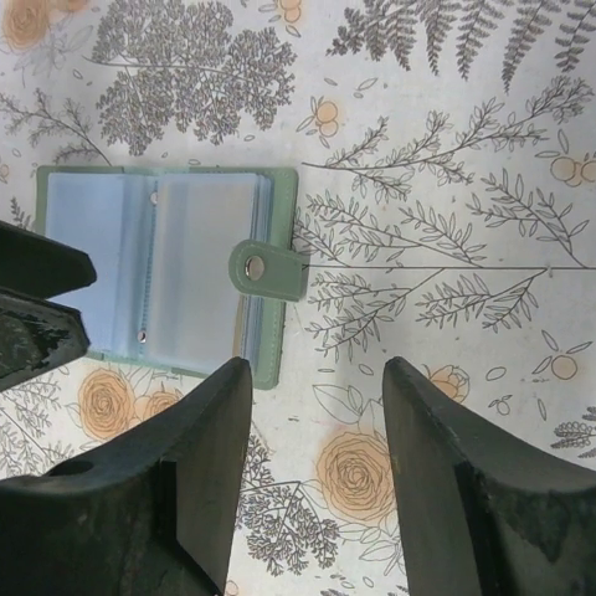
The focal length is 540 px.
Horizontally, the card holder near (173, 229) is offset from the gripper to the left.
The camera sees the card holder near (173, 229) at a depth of 26.3 centimeters.
